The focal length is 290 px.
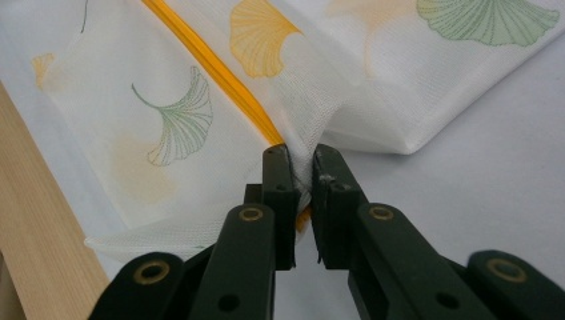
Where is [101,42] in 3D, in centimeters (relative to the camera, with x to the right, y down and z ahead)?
(-13.1, -8.6, 21.0)

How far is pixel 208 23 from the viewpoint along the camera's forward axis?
16.5 cm

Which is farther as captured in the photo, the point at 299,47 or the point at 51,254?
the point at 51,254

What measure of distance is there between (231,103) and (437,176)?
0.10 metres

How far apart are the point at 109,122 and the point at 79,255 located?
8.7 cm

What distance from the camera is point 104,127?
190mm

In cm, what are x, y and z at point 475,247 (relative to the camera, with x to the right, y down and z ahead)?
(7.4, 3.4, 11.0)

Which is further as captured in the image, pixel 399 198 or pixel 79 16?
pixel 79 16

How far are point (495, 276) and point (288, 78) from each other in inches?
3.77

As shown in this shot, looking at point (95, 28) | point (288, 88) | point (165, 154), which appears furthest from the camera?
point (95, 28)

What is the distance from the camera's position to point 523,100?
0.12m

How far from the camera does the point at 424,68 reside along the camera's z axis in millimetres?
135

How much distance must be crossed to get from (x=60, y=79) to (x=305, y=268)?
0.22m

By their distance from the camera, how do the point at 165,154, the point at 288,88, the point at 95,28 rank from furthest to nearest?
the point at 95,28
the point at 165,154
the point at 288,88

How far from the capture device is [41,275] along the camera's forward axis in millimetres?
187

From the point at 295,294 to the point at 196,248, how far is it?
48 millimetres

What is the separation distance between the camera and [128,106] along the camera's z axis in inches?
7.31

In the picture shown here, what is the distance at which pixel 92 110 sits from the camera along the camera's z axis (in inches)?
7.82

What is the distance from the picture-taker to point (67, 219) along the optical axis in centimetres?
19.3

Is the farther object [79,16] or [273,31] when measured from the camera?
[79,16]

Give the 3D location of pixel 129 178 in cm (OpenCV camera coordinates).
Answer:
(-9.1, 1.1, 17.2)

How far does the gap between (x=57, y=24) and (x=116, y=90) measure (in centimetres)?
10.3

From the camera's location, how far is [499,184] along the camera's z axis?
4.44 inches
